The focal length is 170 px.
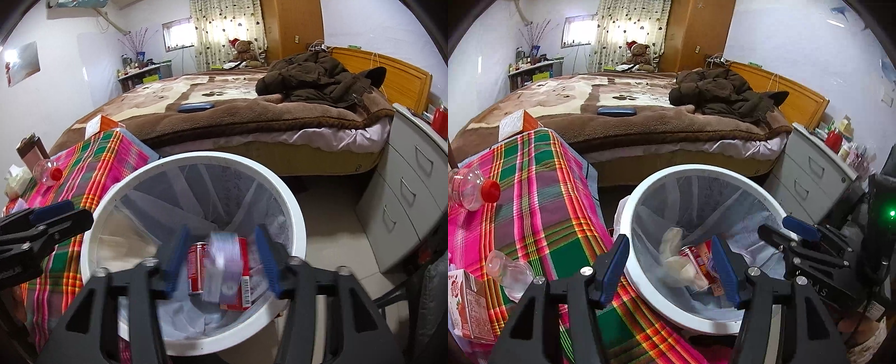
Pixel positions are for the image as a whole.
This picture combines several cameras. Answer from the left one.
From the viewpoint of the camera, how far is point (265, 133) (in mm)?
497

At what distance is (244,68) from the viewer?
188.1 centimetres

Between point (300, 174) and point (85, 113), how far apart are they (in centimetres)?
210.7

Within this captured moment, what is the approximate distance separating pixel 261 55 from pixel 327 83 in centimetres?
194.8

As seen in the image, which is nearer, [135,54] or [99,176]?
[99,176]

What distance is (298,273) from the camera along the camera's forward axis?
0.066m

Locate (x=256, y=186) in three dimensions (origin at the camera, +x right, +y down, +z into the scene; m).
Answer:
(0.046, 0.000, 0.214)

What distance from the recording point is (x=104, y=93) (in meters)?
1.632

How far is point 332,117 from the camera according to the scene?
0.459 meters

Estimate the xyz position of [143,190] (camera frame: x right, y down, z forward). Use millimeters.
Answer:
(-112, 6, 238)

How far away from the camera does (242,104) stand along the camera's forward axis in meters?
0.516

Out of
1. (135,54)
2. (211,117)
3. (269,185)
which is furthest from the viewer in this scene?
(135,54)

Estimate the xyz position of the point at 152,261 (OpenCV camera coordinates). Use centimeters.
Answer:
(-3.3, 3.7, 7.5)

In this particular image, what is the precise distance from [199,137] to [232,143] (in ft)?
0.342

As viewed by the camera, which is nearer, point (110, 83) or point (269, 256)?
point (269, 256)

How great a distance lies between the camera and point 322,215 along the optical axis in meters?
0.701

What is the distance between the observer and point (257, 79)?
1.045 meters

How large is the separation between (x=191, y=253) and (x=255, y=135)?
1.270 feet

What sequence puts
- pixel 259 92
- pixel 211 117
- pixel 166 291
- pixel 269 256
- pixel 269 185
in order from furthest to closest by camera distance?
pixel 259 92 > pixel 211 117 > pixel 269 185 > pixel 269 256 > pixel 166 291

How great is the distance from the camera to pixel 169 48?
1.909 m

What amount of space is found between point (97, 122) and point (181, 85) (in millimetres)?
823

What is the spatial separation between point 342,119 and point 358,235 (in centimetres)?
52.1
